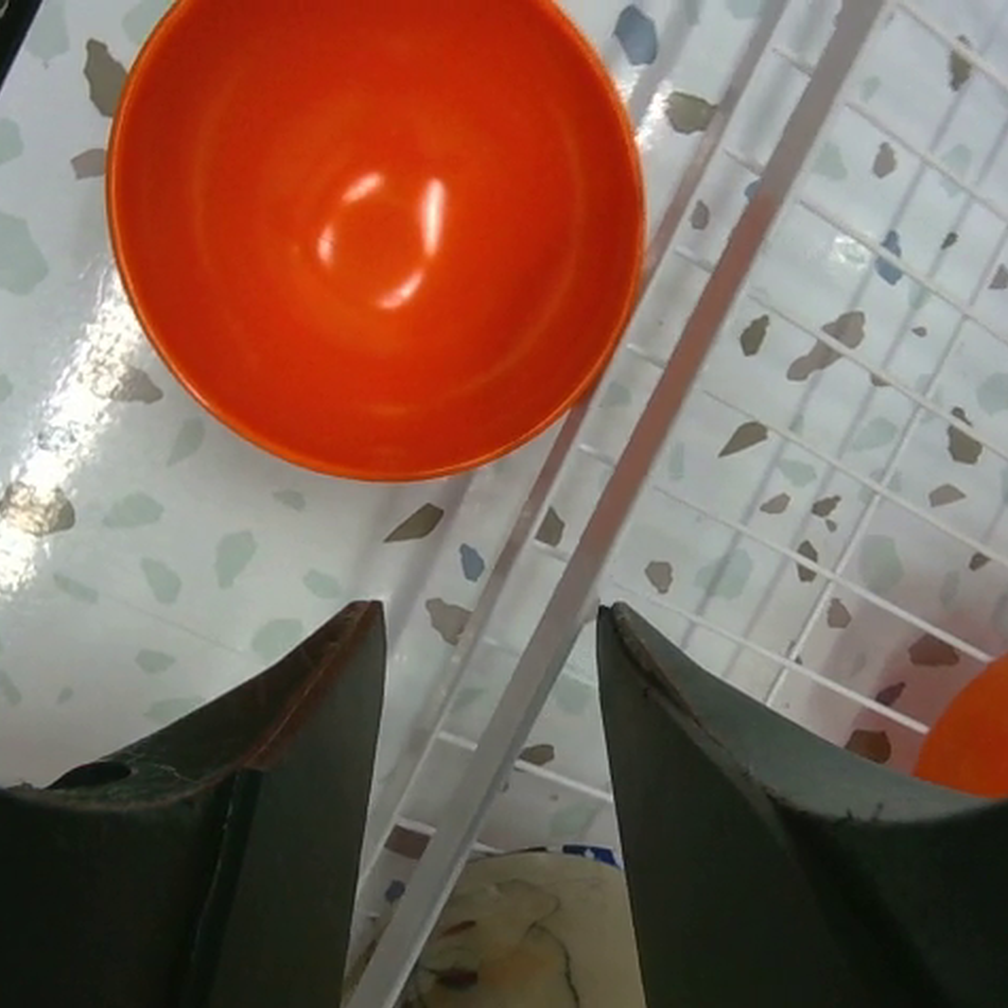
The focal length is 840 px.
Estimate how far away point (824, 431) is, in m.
0.265
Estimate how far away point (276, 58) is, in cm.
18.2
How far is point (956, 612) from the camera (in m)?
0.287
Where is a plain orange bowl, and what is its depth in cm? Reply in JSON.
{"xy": [376, 200], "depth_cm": 21.1}
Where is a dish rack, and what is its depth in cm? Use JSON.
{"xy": [856, 461], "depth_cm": 26.9}
